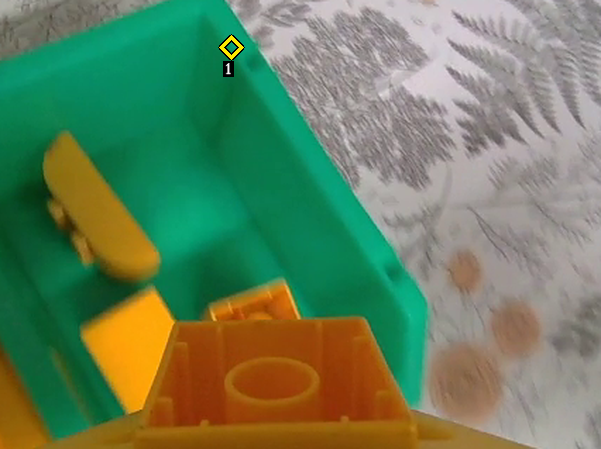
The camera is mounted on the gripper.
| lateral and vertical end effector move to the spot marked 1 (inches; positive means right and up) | [-0.5, 1.8] |
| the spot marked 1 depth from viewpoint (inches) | 7.7 |
